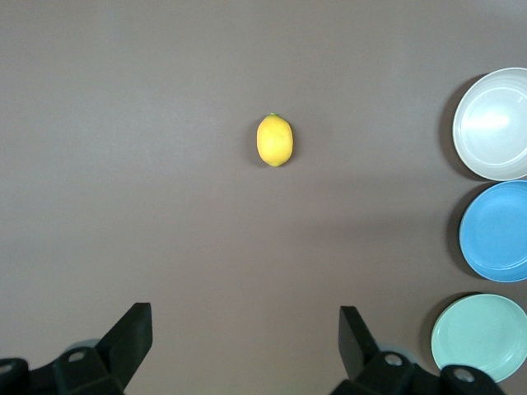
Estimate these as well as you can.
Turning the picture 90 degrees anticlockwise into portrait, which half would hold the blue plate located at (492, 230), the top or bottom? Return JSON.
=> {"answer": "top"}
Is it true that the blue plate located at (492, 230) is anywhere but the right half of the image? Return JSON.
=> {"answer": "no"}
